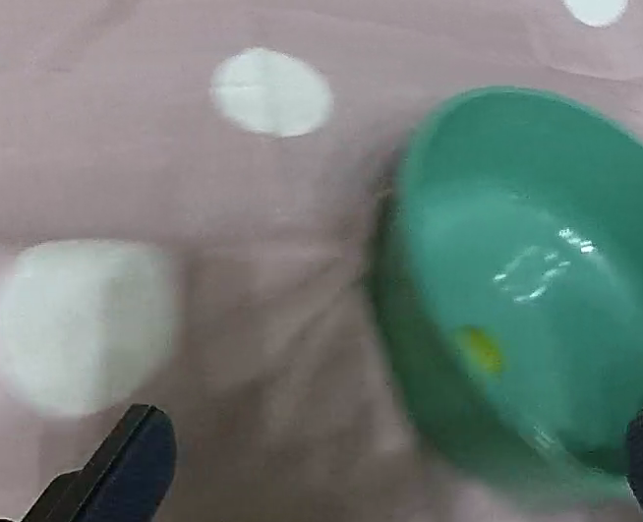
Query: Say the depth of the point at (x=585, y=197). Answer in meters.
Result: 0.32 meters
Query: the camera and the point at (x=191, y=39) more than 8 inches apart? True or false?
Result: true
